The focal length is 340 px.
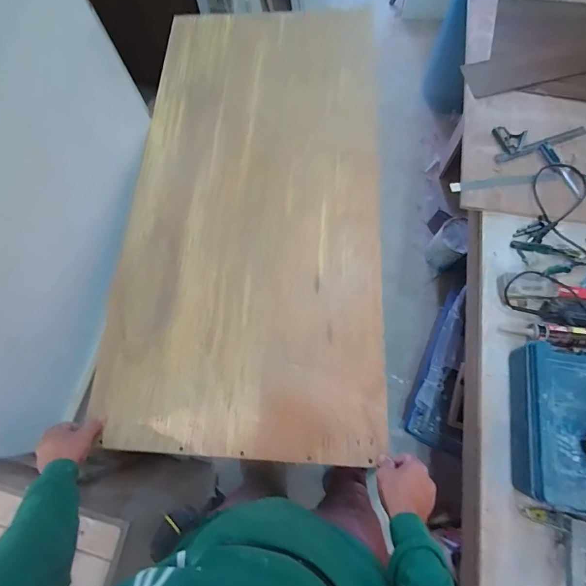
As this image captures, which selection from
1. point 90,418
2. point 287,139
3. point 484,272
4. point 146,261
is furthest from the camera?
point 484,272

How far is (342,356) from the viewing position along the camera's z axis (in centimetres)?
69.5

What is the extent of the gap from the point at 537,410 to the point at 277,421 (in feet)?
1.838

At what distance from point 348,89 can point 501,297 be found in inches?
27.29

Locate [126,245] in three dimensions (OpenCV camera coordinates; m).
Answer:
(-0.391, -0.112, 0.784)

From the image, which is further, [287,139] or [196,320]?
[287,139]

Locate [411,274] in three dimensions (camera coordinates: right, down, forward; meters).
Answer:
(0.508, -0.082, 1.497)

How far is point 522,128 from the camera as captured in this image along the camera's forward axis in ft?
3.551

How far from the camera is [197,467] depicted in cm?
130.8

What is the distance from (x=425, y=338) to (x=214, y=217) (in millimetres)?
1049

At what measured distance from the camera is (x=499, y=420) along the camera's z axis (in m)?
0.846

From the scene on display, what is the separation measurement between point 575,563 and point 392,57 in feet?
7.868

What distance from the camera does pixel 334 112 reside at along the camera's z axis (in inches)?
35.23

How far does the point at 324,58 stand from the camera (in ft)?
3.166

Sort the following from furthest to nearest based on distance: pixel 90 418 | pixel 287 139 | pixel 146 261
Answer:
pixel 287 139, pixel 146 261, pixel 90 418

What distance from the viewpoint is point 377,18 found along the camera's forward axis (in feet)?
6.906

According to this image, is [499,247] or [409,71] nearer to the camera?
[499,247]

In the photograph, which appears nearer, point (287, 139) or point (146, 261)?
point (146, 261)

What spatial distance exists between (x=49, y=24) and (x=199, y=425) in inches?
30.90

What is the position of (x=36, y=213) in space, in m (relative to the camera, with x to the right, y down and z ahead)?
(-0.485, -0.151, 0.624)

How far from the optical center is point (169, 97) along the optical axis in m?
0.940

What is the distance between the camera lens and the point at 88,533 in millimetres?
626

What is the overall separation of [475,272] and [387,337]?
23.76 inches
